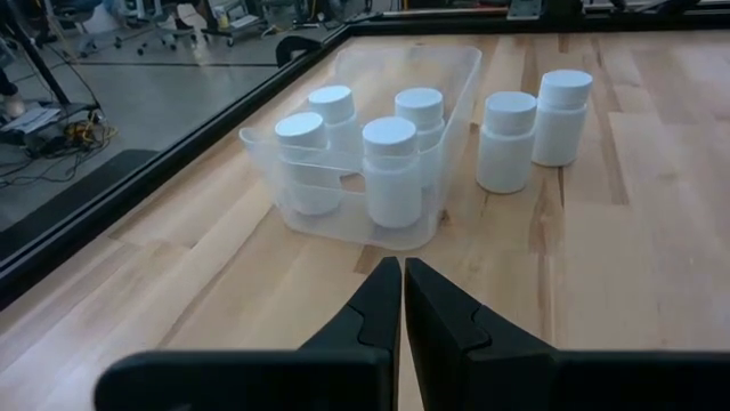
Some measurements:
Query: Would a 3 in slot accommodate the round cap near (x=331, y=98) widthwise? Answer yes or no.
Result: Yes
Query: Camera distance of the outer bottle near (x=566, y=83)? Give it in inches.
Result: Roughly 11.1 in
